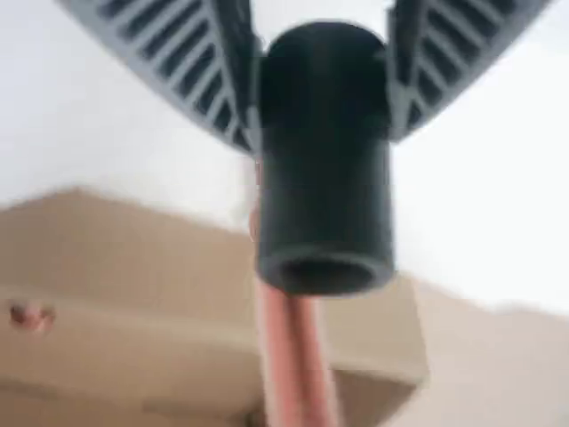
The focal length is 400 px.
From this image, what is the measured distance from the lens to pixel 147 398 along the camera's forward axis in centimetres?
24.0

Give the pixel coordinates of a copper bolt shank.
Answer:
(289, 356)

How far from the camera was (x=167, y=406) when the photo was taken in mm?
239

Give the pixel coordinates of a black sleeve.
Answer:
[324,151]

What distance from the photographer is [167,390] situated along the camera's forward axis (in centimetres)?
23.9
